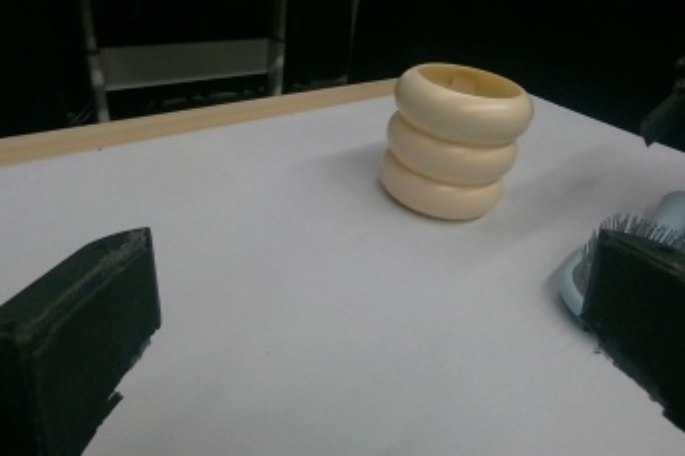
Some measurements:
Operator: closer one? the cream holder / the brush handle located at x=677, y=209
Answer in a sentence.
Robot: In the comparison between the cream holder and the brush handle located at x=677, y=209, the closer to the camera is the cream holder.
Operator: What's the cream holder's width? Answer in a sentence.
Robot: The breadth of the cream holder is about 0.095 meters.
